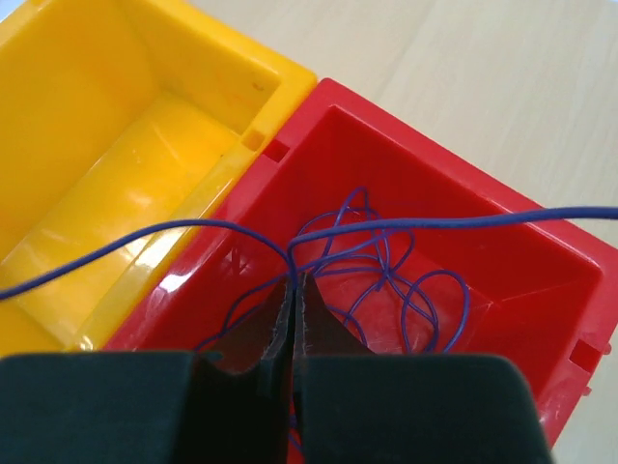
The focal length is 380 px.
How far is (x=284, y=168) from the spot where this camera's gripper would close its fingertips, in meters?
0.045

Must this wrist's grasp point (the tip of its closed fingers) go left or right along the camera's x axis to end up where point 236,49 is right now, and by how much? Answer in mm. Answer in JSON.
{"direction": "left", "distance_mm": 23}

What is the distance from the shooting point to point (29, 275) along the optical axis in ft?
0.661

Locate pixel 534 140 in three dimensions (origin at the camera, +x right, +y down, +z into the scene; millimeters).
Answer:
(126, -53, 213)

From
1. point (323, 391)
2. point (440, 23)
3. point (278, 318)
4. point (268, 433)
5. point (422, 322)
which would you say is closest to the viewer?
point (323, 391)

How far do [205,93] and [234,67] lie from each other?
0.161ft

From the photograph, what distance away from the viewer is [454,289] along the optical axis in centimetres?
18.8

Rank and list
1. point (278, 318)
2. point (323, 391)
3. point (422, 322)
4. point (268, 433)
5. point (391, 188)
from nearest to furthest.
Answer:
point (323, 391), point (268, 433), point (278, 318), point (391, 188), point (422, 322)

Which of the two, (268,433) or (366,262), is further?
(366,262)

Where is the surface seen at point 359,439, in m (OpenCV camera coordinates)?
(0.004, 0.016, 0.029)

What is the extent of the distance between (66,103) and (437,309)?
0.684ft

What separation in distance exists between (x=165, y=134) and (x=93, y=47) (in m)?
0.055

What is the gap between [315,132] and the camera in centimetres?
13.5

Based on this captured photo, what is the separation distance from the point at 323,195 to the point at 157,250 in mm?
85

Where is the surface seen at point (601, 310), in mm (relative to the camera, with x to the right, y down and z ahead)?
(86, 23, 112)

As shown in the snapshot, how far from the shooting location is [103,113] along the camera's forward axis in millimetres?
206

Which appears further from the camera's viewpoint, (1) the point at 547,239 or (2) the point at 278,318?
(1) the point at 547,239

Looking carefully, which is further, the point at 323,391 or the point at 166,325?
the point at 166,325

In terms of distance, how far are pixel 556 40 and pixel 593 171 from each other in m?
0.089

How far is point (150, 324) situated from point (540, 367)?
0.395ft

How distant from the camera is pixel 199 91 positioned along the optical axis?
199 millimetres

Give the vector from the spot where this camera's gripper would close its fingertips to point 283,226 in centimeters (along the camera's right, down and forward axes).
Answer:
(-0.7, -2.3, 2.4)

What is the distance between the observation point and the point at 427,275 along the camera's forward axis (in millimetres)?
189

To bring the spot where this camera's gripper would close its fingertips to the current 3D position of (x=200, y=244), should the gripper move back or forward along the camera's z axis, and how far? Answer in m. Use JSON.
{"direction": "back", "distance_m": 0.026}

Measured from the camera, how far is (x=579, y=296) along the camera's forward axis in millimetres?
119

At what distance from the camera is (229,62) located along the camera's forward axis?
0.503 ft

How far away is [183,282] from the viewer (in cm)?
12.0
